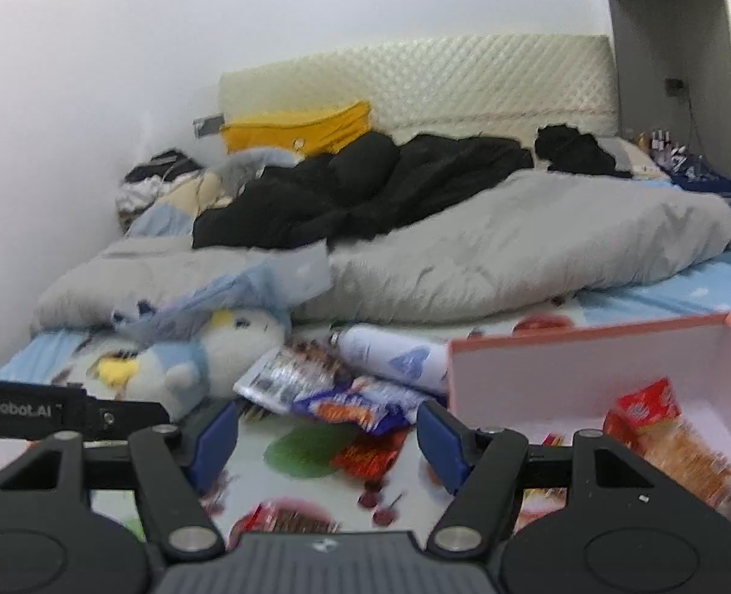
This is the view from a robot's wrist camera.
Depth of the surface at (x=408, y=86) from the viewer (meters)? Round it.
Close to 1.81 m.
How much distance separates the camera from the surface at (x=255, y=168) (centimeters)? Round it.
Approximately 151 cm.
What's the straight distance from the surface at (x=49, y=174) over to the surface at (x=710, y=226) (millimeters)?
~1979 mm
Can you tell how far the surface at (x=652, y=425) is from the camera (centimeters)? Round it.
38 cm, roughly.
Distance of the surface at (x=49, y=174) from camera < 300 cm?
yes
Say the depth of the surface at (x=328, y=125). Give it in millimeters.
The camera is 1781 mm from the surface at (x=328, y=125).
